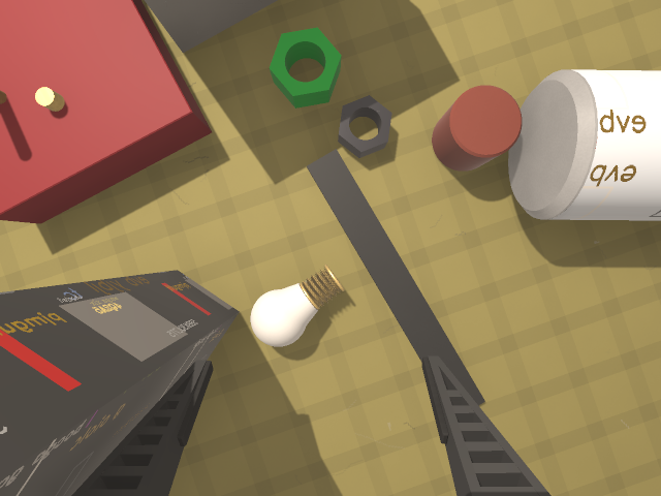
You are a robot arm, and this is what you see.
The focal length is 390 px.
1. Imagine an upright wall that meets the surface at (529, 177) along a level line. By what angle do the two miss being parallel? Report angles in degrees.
Approx. 0°.
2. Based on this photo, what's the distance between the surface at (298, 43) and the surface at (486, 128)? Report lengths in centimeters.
Approx. 10.2 cm.
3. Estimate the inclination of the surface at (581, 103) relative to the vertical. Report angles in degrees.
Approx. 42°.
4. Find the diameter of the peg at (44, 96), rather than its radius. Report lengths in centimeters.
Approx. 0.8 cm.
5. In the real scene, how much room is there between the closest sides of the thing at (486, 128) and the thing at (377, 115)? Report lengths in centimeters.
Approx. 2.5 cm.
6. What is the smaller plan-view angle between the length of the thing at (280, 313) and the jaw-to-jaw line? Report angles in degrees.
Approx. 34°.
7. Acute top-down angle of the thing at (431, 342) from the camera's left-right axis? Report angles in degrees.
Approx. 59°.
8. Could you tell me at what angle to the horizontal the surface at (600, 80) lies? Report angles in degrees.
Approx. 39°.
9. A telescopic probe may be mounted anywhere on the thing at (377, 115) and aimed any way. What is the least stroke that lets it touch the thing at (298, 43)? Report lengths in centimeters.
Approx. 1.0 cm.
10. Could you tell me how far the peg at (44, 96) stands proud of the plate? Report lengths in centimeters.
Approx. 0.7 cm.
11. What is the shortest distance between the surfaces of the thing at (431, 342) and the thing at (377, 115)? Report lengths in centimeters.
Approx. 0.4 cm.
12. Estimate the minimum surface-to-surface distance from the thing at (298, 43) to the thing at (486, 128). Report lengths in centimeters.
Approx. 5.9 cm.
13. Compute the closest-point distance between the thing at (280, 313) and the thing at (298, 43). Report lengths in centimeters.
Approx. 8.6 cm.
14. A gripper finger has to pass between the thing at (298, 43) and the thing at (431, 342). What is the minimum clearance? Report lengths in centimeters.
Approx. 2.6 cm.
